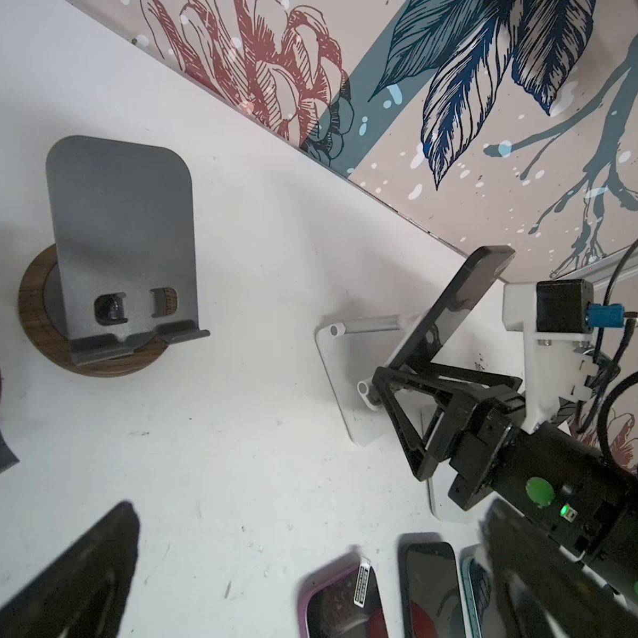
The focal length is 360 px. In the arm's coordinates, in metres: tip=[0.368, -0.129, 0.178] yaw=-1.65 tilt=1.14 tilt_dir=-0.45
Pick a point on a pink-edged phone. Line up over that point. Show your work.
Pink-edged phone: pixel (341, 605)
Where the gripper would land: (132, 531)
Error right in the picture ≈ 0.149 m
Error up in the picture ≈ -0.042 m
Picture right, in the arm's axes = (cos(yaw), sin(yaw)) = (cos(-1.65), sin(-1.65)) = (-0.079, -0.997)
Picture up, in the arm's axes = (-sin(yaw), cos(yaw)) = (0.997, -0.079)
Move = error right · picture right + error up · picture up = 0.149 · (-0.079, -0.997) + (-0.042) · (0.997, -0.079) = (-0.054, -0.145) m
New position = tip + move = (0.368, -0.129) + (-0.054, -0.145) = (0.314, -0.274) m
Length of the move = √((-0.054)² + (-0.145)²) = 0.155 m
Lined up to begin with (within 0.02 m)? 0.155 ≥ 0.02, so no
